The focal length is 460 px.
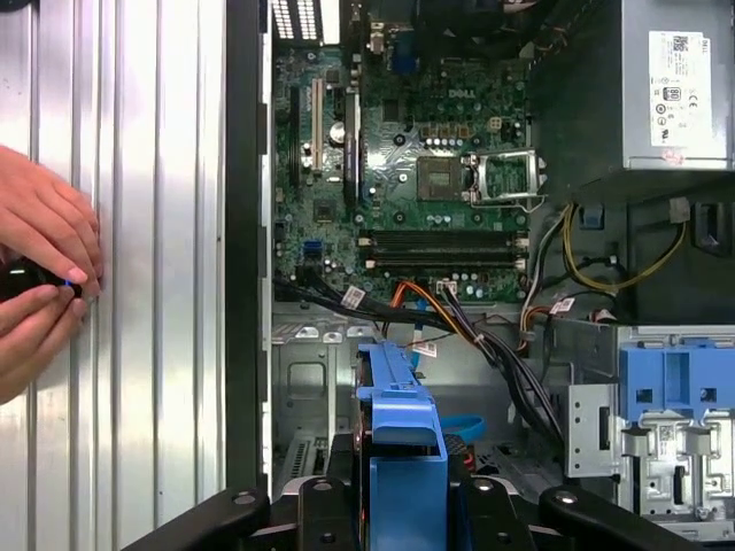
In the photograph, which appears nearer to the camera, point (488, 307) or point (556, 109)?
point (556, 109)

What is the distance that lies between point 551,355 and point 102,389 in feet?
1.380

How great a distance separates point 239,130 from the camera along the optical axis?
10.76 inches

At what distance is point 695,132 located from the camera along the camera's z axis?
30.3 centimetres

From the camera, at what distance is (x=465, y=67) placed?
17.33 inches

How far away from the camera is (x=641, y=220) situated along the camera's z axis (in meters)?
0.437

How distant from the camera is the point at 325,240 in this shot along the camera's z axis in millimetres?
431

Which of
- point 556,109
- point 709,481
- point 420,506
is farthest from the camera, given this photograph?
point 556,109

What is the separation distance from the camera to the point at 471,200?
43.4cm

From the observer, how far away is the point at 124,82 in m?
0.444

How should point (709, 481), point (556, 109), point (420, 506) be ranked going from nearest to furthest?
point (420, 506) < point (709, 481) < point (556, 109)

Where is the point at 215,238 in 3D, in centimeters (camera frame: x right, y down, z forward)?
(-14.6, -4.2, 44.6)

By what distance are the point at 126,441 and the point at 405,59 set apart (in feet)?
1.485

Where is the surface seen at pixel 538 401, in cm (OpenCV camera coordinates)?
(14.1, 9.8, 36.8)

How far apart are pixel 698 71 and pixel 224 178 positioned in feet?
1.055

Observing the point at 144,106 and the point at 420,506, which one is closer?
the point at 420,506

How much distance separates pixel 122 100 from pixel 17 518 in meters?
0.416

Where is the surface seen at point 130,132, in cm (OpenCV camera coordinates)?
(-23.0, -14.6, 44.4)

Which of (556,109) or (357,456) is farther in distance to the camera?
(556,109)

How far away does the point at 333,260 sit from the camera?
16.81 inches

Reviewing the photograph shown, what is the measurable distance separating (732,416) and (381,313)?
0.248 m

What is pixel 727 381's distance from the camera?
29.0 cm

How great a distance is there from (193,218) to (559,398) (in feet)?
1.231
